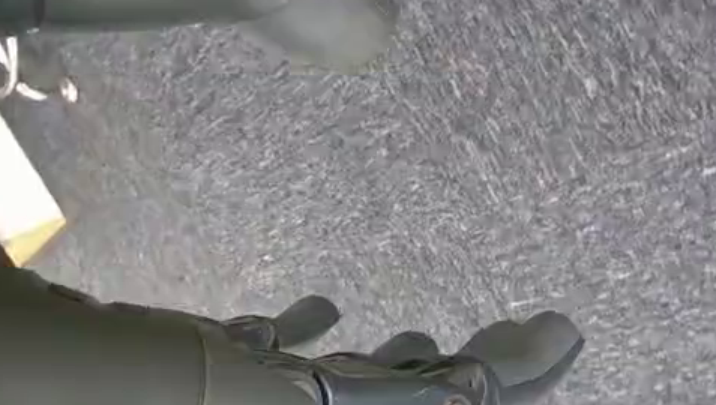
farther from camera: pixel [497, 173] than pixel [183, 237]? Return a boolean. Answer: False
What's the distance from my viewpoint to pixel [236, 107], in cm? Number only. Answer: 106
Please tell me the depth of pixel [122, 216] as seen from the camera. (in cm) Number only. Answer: 144
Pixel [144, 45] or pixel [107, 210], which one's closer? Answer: pixel [144, 45]
